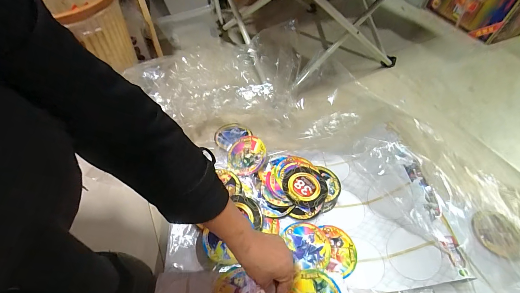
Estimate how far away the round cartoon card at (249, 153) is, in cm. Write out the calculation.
Edges: (247, 135), (247, 175)
Actual size: about 9.3 cm
Apparent size = 175 - 135 = 40 px
Focal length: about 260 px
Depth = focal length * actual size / apparent size = 260 * 9.3 / 40 = 60.5 cm
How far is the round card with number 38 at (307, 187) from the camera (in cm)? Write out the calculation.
Edges: (282, 188), (327, 188)
Actual size: about 9.8 cm
Apparent size = 327 - 282 = 45 px
Depth = focal length * actual size / apparent size = 260 * 9.8 / 45 = 56.6 cm
